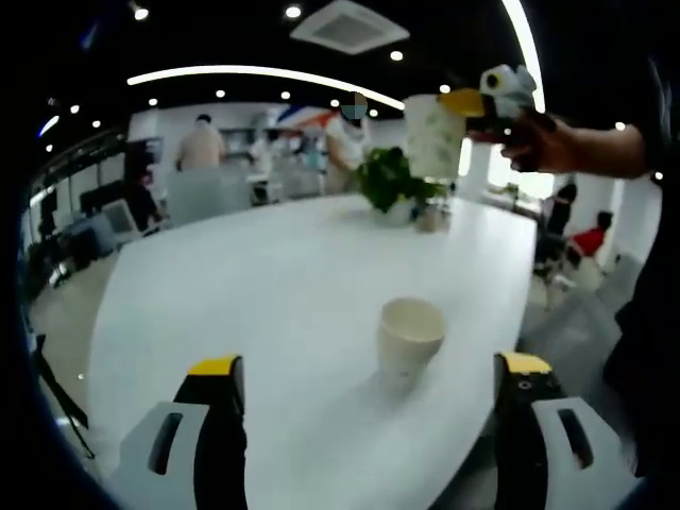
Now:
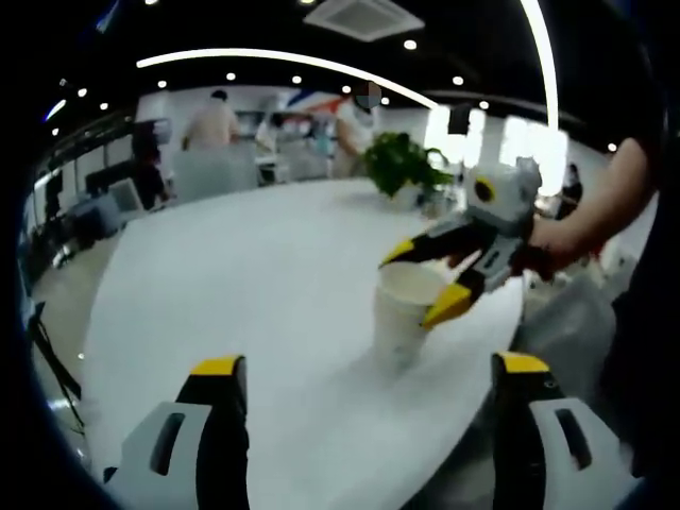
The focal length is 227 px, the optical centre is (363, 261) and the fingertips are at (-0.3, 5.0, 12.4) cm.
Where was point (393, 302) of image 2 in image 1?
[397, 337]
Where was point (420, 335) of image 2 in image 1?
[423, 360]
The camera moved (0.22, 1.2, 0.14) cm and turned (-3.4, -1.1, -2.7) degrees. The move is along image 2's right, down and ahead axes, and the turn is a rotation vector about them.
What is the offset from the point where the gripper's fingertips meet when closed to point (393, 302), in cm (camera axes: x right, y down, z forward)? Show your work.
Same point in image 1: (397, 337)
Lens distortion: too large to triangulate
Depth ≈ 20.4 cm
Right of the camera = (x − centre x) × depth ÷ focal length = (393 − 363) × 20.4 ÷ 227 = 2.7 cm
Down from the camera = (y − centre y) × depth ÷ focal length = (302 − 261) × 20.4 ÷ 227 = 3.7 cm
From the fingertips = (right, down, depth) − fingertips = (2.7, 3.7, 20.4) − (-0.3, 5.0, 12.4) = (3.0, -1.3, 8.0) cm
Between the fingers? no
